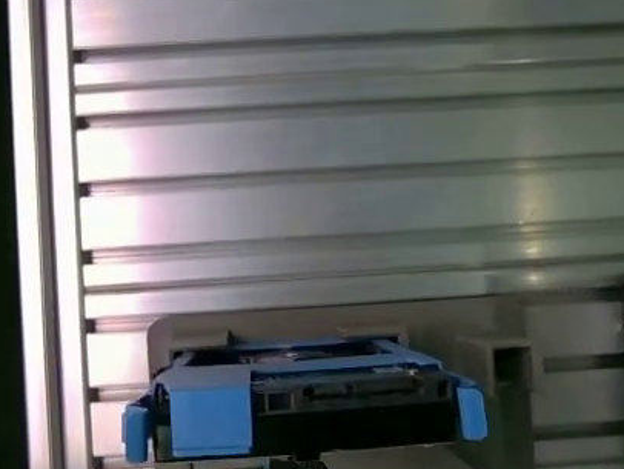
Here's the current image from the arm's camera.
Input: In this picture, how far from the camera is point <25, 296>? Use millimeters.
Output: Looks like 342 mm.
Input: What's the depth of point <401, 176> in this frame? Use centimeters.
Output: The depth is 36.7 cm.
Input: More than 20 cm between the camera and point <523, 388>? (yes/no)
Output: yes
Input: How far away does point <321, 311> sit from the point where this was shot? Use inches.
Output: 13.9 in from the camera.
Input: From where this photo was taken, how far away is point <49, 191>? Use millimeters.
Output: 355 mm from the camera.
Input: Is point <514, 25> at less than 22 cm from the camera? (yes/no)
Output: no
